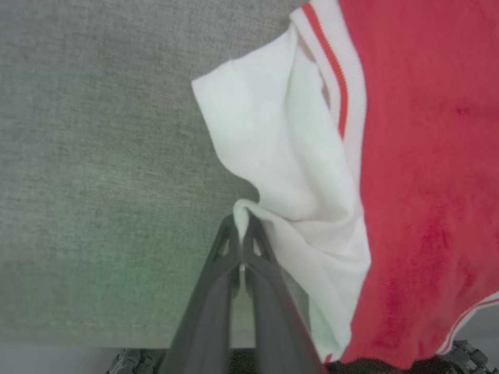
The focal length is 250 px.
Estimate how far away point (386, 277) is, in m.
0.122
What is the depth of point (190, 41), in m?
0.094
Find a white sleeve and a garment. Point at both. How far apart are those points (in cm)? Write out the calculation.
White sleeve: at (259, 95), depth ≈ 9.4 cm
Garment: at (460, 71), depth ≈ 11.7 cm
Gap across the image ≈ 10.0 cm
Depth gap = 11.7 - 9.4 = 2.3 cm
Total distance = √(gap across the image² + depth gap²) = √(10.0² + 2.3²) = 10.3 cm
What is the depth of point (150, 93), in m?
0.093
